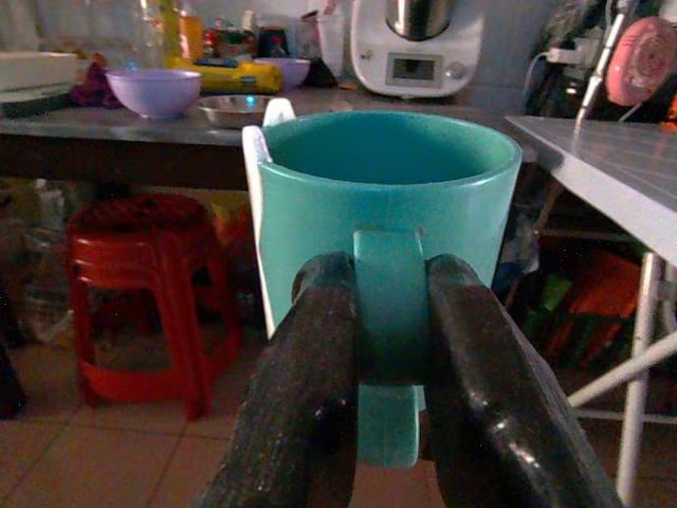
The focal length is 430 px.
Report the point-to-point distance between the point at (x=382, y=450) and the point at (x=181, y=44). Give it in inches. 44.3
Where along the depth axis is the point at (x=382, y=450), counting from the camera (inches)? 4.0
What's the camera's distance to the point at (x=643, y=106) (inches)? 35.0
Can you tell how far the point at (x=618, y=35) is from the camera (inches)? 31.9
